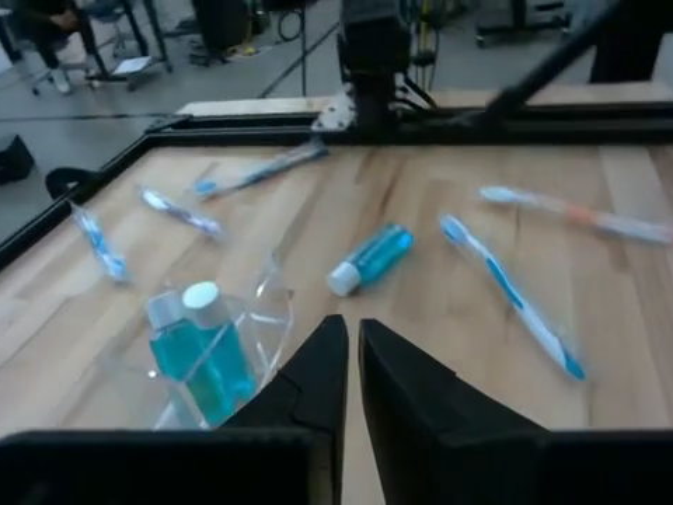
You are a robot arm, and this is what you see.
The surface at (34, 204) vs the surface at (445, 84): is the first one nearer the camera?
=> Yes
For this image, determine the depth of the surface at (473, 192). (Unit: mm) Number only.
=> 492
Figure out whether the surface at (289, 354) or the surface at (289, 187) is nearer the camera.
=> surface at (289, 354)
Is the surface at (30, 448) farther from the camera than the surface at (529, 299), or is it the other way around?
=> surface at (529, 299)
what's the real distance the surface at (34, 204) to the surface at (289, 187)
(Unit: mm) Number only.
=> 2806
What's the 3D distance the surface at (30, 448) to the surface at (529, 299), in mm? Number only.
=> 372
